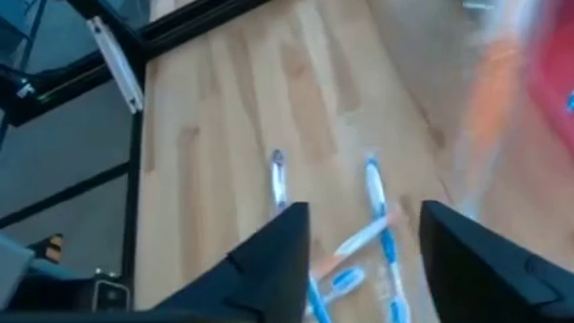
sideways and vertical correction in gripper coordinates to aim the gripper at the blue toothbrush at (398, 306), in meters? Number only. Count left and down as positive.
[-0.045, 0.201]
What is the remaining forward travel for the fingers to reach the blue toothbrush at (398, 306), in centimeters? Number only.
20.5
